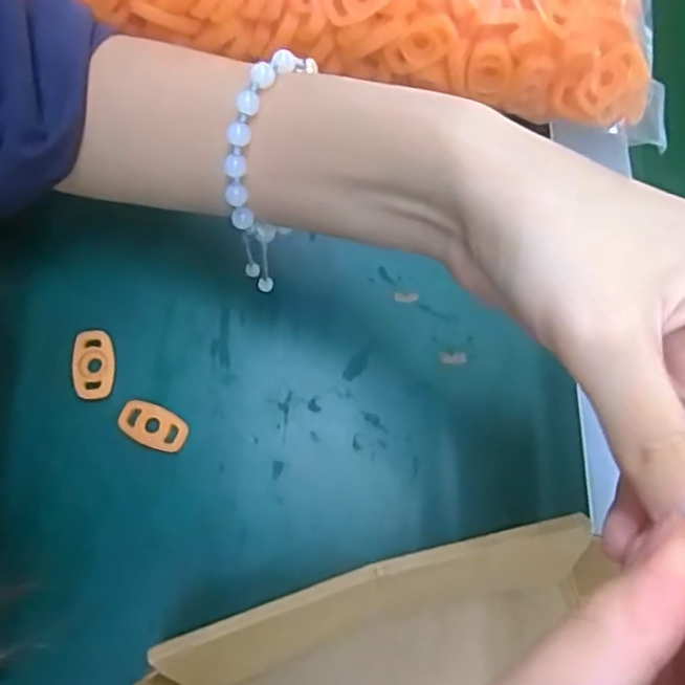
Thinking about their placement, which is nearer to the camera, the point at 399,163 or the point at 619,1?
the point at 399,163

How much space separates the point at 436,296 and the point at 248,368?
99mm

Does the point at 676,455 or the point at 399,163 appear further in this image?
the point at 399,163

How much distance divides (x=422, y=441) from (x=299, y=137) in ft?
0.540

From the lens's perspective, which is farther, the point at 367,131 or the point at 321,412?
the point at 321,412

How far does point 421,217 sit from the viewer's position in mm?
210

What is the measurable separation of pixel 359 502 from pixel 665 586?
0.699 feet

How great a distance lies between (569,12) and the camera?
291 mm

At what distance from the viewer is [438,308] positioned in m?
0.345

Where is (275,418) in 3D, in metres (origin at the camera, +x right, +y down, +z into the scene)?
(-0.032, 0.036, 0.332)

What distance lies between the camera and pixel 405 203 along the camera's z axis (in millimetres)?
212

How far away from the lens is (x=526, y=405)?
0.336m

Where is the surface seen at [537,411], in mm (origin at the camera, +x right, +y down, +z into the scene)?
(94, 33, 335)

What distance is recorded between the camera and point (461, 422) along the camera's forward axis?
33.5 cm

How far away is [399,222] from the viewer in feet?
0.719

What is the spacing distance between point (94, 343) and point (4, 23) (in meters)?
0.141

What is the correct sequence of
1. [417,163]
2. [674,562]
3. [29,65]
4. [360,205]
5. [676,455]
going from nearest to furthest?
[674,562], [676,455], [417,163], [360,205], [29,65]

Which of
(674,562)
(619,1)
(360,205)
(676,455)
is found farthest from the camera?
(619,1)

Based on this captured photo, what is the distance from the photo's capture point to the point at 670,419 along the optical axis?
154 mm

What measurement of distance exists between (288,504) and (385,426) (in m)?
0.059

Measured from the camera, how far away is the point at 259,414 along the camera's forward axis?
332mm

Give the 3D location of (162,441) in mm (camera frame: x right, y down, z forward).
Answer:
(-84, 46, 323)
